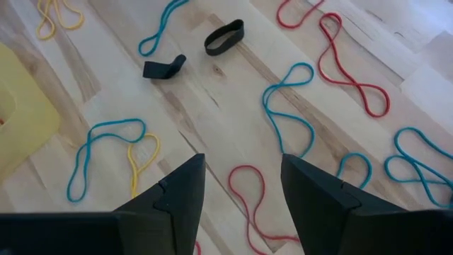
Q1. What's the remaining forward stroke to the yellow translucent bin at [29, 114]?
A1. 146 millimeters.

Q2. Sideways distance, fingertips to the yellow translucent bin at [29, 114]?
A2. 229 millimeters to the left.

